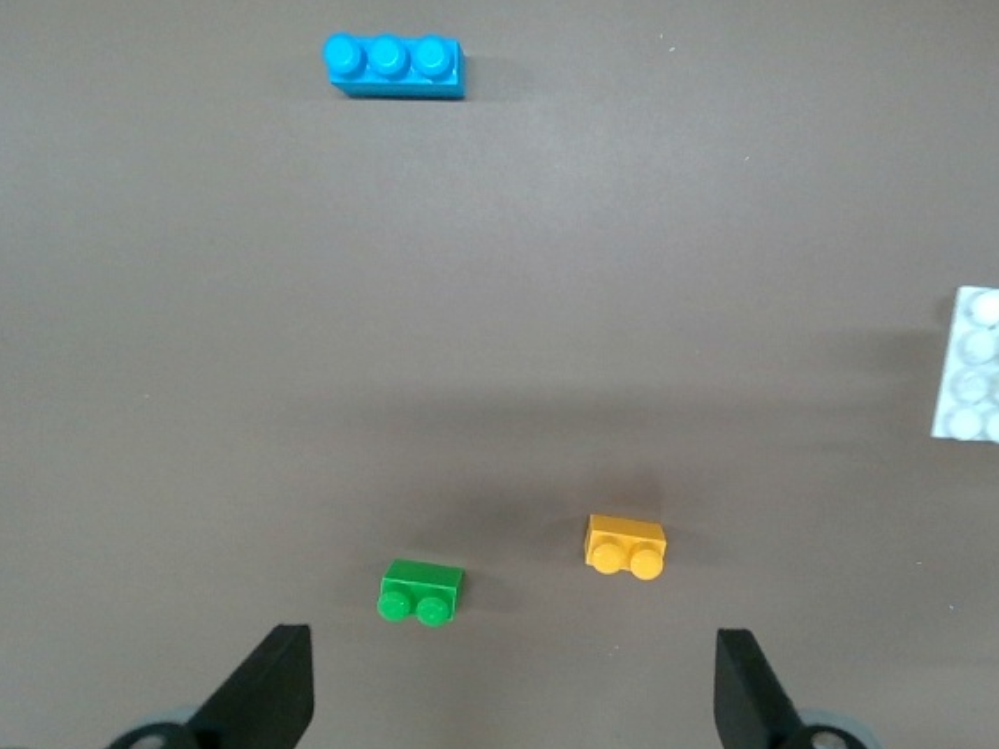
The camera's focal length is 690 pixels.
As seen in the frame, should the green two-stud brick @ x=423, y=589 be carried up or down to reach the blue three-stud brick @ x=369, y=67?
up

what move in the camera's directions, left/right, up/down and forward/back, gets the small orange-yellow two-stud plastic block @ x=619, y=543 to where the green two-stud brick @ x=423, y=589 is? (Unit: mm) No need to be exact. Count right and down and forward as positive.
-161, 39, 5

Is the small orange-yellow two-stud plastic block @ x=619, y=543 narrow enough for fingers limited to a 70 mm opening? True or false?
True

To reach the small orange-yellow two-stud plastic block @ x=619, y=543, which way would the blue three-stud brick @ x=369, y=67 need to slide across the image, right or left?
right

